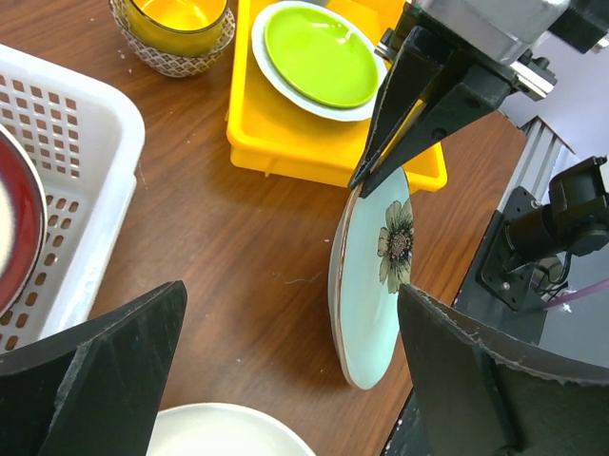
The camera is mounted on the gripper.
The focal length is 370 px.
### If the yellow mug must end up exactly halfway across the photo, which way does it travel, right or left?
right

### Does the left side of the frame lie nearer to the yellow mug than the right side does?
yes

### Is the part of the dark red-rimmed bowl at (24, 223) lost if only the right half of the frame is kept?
yes

